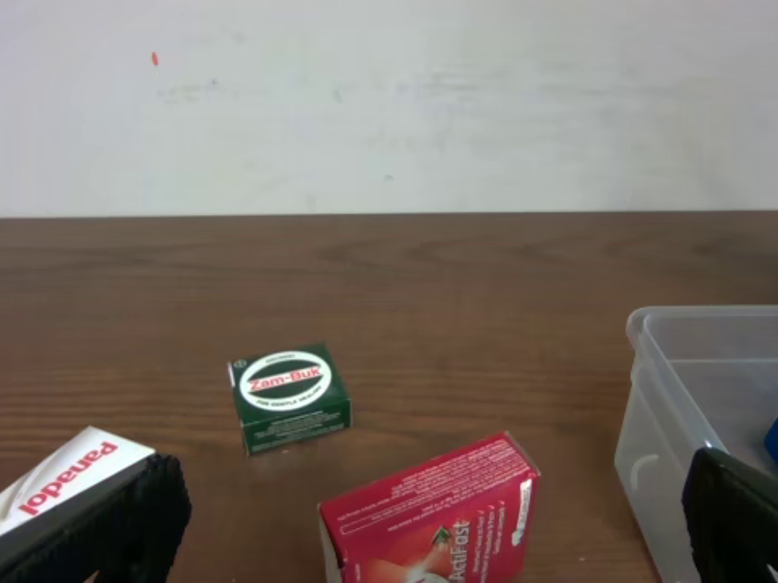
What's the remaining forward stroke to the container seen at [662, 420]? Answer in a sentence.
=> That'd be 4.1 inches.
So is the container seen at [662, 420] left of the fingers, or right of them? Tell me briefly.
=> Going by the photo, right.
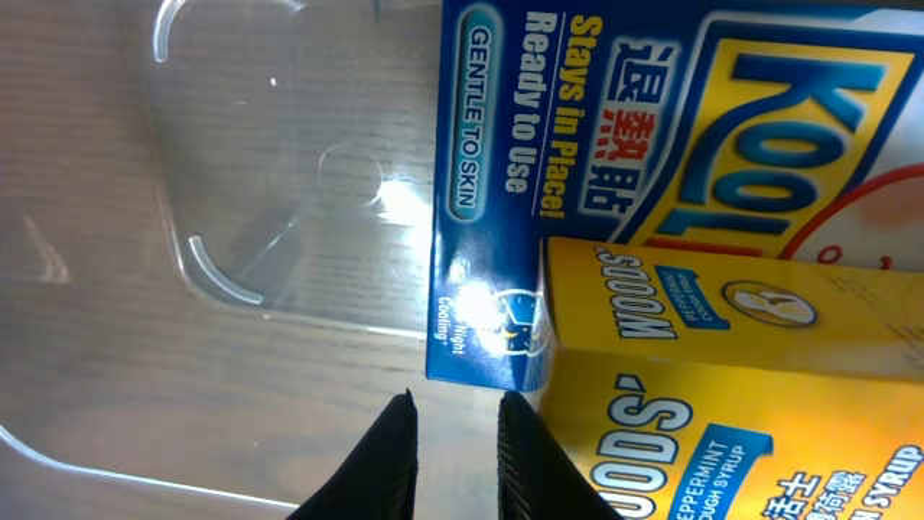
What's the remaining forward stroke to the blue Kool box seen at [579, 159]? Answer in a sentence.
=> That'd be 1.1 inches.
So is the blue Kool box seen at [579, 159] left of the fingers, or right of them? Tell me briefly.
=> Going by the photo, right.
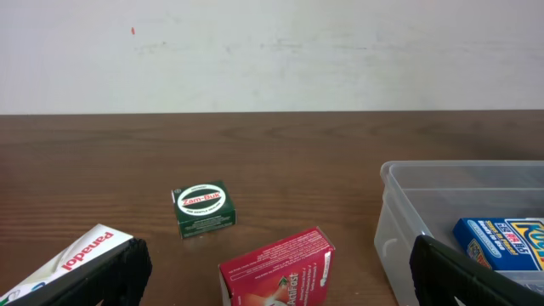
What's the remaining forward stroke to the white Panadol box seen at [73, 254]? Answer in a sentence.
=> That'd be 4.6 inches.
So is the green box seen at [202, 209] left of the fingers, or right of them? Tell me briefly.
=> Going by the photo, left.
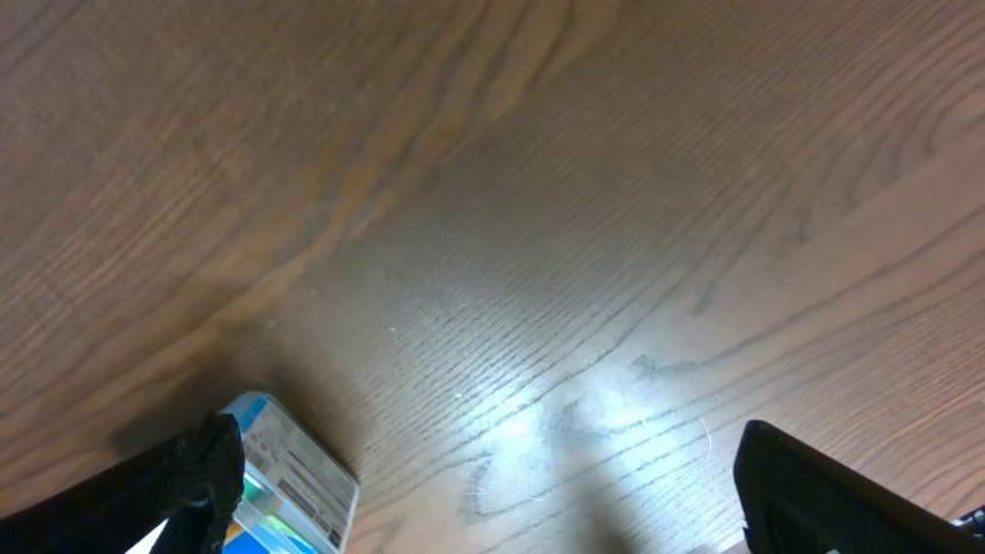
What's the remaining forward stroke to the small blue-and-white box seen at [293, 480]? Answer in a sentence.
=> That'd be 6.1 inches.
So is the small blue-and-white box seen at [293, 480] left of the fingers, or right of them? Tell me briefly.
=> Going by the photo, left.
